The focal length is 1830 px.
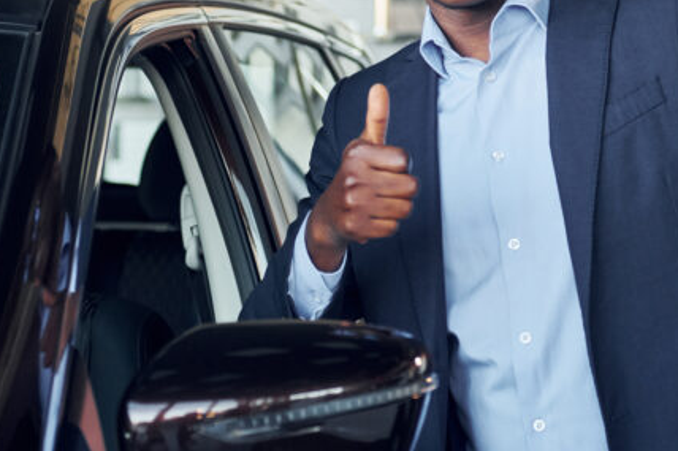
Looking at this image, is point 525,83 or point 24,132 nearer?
point 24,132

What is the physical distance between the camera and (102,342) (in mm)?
1839

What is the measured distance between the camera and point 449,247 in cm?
185

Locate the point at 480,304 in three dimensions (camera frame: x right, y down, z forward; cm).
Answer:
(14, 8, 182)

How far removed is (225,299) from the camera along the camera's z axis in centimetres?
208

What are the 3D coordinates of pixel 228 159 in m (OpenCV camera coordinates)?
(-0.12, -0.08, 2.07)

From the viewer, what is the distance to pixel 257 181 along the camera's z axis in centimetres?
210

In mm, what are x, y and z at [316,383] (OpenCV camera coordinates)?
(-16, 112, 1300)

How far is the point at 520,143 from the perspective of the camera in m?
1.82

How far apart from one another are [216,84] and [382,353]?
30.0 inches

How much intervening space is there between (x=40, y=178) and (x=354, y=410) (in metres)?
0.32

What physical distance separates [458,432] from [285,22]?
2.43 feet

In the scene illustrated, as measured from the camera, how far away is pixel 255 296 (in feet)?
6.11

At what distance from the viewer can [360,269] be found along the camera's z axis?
189 centimetres

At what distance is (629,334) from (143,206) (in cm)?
93

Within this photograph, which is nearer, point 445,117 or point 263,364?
point 263,364

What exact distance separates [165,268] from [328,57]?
1.44 feet

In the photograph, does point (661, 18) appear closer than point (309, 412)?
No

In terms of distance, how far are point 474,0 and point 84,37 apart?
449 millimetres

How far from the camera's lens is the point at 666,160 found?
1.77 m

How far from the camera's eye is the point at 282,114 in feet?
9.63
